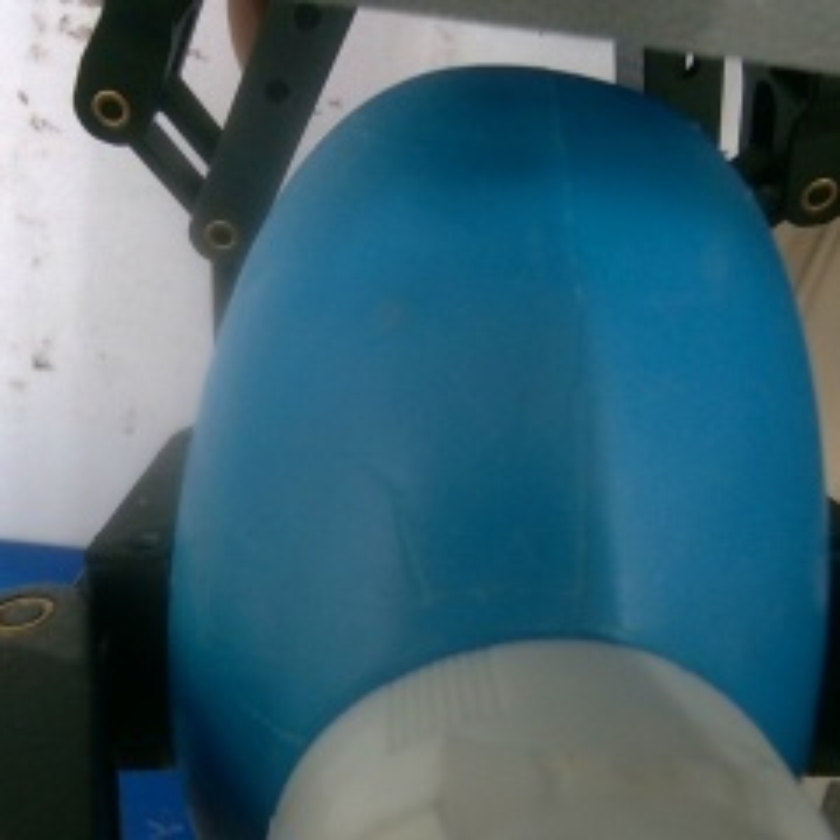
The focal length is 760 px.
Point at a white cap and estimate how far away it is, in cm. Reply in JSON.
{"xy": [537, 743], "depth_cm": 5.0}
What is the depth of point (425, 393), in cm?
6.5
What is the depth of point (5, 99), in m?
0.28
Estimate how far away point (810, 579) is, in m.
0.07
